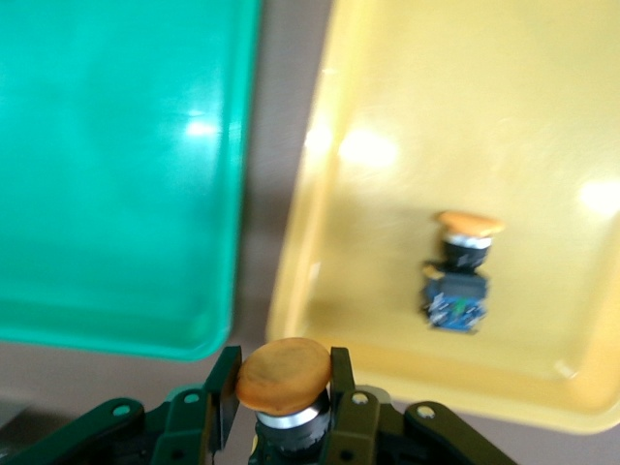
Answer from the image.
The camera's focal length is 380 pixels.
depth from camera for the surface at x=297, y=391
5.2 inches
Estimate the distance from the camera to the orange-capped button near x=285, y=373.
5.4 inches
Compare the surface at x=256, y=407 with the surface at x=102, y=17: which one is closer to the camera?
the surface at x=256, y=407
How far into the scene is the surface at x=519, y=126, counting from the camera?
10.1 inches
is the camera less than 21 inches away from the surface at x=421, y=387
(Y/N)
Y
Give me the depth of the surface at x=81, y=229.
10.5 inches
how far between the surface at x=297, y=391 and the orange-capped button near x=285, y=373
0.4 inches
